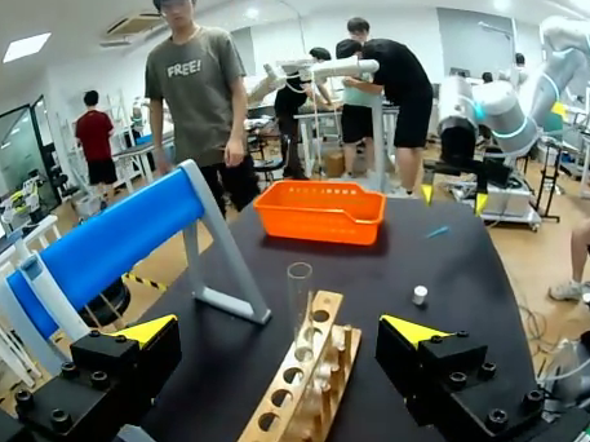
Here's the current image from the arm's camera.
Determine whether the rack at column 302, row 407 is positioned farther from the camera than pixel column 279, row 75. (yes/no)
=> No
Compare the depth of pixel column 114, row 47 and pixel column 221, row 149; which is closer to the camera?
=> Pixel column 221, row 149
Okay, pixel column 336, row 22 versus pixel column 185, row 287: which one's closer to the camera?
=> Pixel column 185, row 287
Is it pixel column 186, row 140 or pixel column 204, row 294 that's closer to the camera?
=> Pixel column 204, row 294
